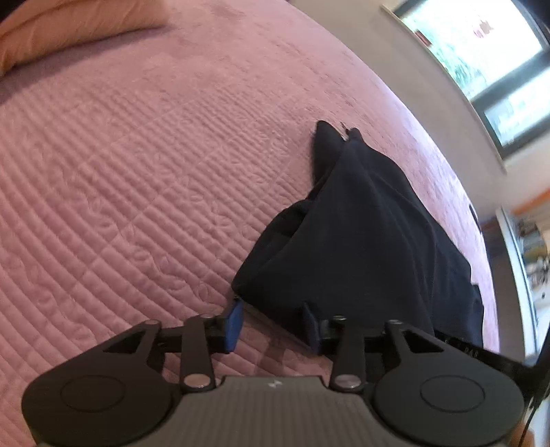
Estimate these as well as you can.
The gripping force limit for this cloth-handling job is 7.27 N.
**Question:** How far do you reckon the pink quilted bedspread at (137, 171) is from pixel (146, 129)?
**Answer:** 4 centimeters

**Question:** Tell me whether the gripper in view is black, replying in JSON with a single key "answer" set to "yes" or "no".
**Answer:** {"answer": "yes"}

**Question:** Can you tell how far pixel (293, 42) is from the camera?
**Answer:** 44 centimeters

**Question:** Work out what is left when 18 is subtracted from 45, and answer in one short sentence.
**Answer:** Subtracting 18 from 45 leaves 27.

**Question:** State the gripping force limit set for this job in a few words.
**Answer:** 7.27 N

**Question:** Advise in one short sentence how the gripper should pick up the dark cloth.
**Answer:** Pinch a raised fold of the dark cloth gently and lift slowly so the quilted cover beneath isn't caught.

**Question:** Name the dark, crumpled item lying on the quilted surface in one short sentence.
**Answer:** It is a piece of dark fabric, possibly a garment.

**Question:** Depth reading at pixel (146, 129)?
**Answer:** 16 centimeters

